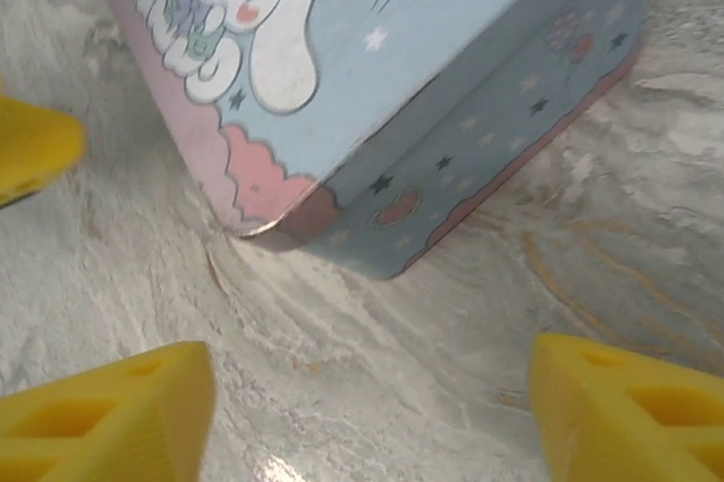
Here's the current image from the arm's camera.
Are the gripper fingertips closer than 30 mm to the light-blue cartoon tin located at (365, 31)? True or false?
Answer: false
